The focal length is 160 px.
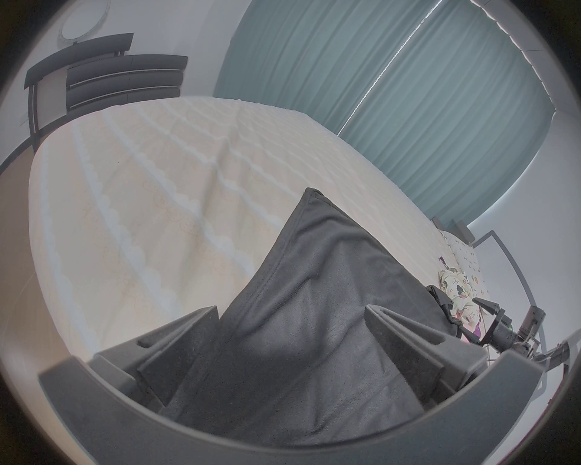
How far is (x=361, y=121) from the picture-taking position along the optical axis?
1.165m

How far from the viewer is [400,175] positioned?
1.273 m

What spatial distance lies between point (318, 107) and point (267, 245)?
1639 millimetres

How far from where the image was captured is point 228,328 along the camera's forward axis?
109mm

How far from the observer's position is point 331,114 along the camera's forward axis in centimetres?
123.4

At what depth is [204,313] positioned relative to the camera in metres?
0.078

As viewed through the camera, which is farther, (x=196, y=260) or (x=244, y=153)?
(x=244, y=153)

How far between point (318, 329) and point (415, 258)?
1.399 ft

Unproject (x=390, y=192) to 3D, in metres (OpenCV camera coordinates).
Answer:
(0.540, -0.217, 0.738)

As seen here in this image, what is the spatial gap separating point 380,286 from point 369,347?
0.101 m

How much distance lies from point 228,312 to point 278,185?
21.1 centimetres

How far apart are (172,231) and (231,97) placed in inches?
87.13

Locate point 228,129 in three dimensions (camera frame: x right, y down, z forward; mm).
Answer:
(-143, -243, 314)

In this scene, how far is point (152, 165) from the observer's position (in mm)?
165

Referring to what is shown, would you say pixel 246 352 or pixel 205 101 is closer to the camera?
pixel 246 352

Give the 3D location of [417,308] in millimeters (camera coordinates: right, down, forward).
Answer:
(256, 150, 242)

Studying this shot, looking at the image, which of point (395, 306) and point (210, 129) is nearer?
point (395, 306)

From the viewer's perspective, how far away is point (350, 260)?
218 millimetres

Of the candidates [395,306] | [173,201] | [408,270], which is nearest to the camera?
[173,201]

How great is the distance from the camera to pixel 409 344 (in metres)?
0.045

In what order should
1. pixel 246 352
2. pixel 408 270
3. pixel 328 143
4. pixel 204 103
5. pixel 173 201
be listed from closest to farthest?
pixel 246 352 → pixel 173 201 → pixel 408 270 → pixel 204 103 → pixel 328 143

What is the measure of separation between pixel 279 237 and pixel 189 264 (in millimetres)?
105

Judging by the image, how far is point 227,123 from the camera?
0.335 meters
